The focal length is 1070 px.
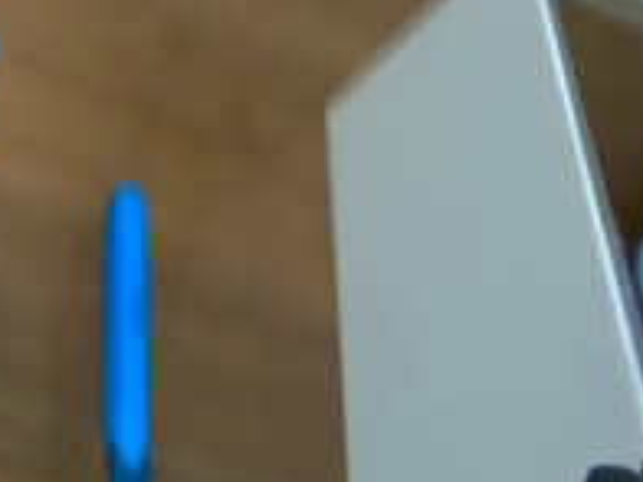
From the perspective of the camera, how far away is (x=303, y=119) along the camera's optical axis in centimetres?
40.0

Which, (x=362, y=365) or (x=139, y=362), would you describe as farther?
(x=362, y=365)

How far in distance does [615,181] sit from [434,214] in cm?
13.7

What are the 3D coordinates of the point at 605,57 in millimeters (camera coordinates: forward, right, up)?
(389, 93, 63)

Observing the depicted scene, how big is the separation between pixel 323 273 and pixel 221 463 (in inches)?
3.33

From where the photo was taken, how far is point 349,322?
0.353 meters

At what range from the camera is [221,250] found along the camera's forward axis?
1.125ft

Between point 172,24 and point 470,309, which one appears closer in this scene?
point 470,309

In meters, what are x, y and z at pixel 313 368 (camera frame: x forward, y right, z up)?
(0.342, -0.004, -0.039)

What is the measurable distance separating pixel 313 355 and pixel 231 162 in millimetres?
71

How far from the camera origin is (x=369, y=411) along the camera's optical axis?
1.084 ft

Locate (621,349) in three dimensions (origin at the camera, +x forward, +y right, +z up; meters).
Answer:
(0.259, 0.063, -0.023)

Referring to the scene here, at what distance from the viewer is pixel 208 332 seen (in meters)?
0.324

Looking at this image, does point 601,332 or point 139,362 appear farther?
point 139,362

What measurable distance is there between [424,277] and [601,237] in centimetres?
6.3

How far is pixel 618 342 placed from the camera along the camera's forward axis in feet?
0.854

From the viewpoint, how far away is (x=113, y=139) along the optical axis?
339 mm

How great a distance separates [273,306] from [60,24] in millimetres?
118

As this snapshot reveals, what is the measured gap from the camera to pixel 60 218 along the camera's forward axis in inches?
12.24

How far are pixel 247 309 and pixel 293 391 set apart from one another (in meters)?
0.028

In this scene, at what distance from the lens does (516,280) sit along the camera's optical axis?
0.294 meters

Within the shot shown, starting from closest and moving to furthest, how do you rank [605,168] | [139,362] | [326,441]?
[139,362]
[326,441]
[605,168]

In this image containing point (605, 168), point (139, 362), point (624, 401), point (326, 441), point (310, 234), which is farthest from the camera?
point (605, 168)
